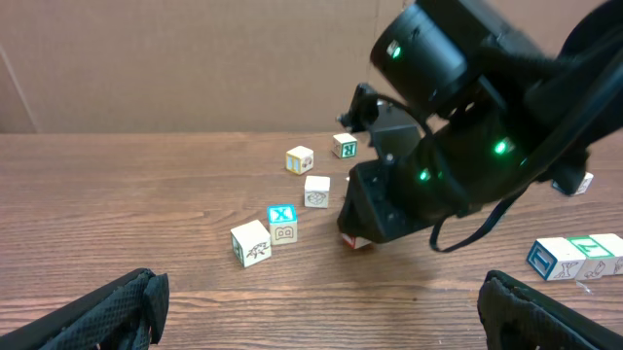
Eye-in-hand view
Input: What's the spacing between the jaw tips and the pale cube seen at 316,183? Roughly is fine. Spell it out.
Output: thirty centimetres
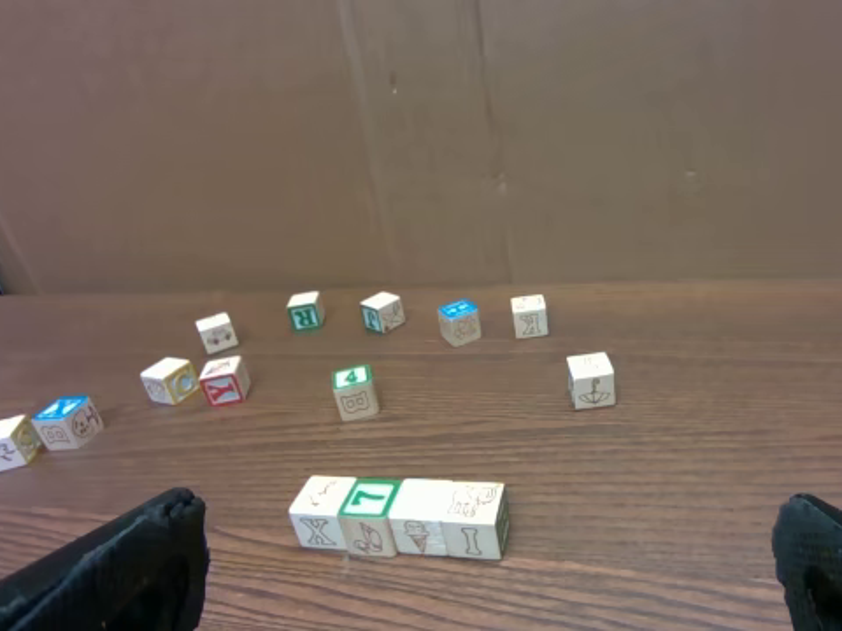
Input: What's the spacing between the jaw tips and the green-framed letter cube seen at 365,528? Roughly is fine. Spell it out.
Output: twenty-four centimetres
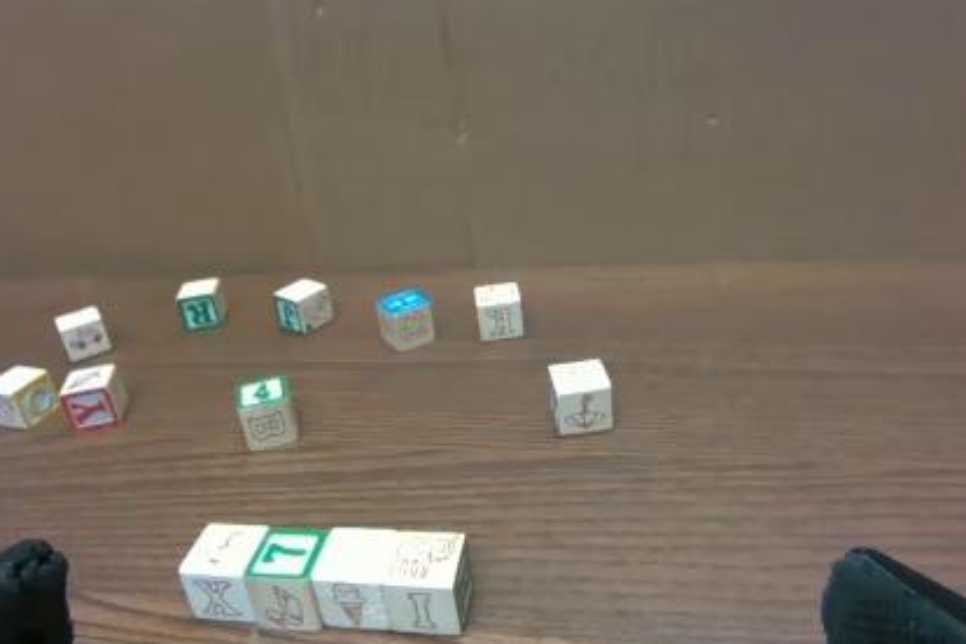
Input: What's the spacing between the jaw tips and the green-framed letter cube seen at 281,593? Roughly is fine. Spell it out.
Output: twenty-four centimetres
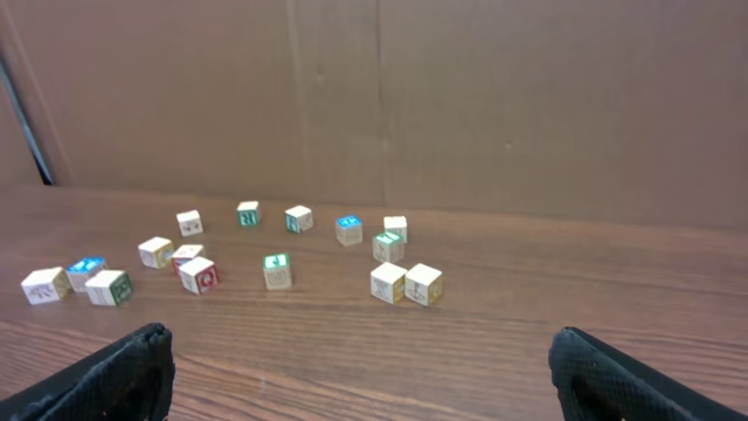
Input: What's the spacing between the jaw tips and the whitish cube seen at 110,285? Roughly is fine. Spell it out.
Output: forty-four centimetres
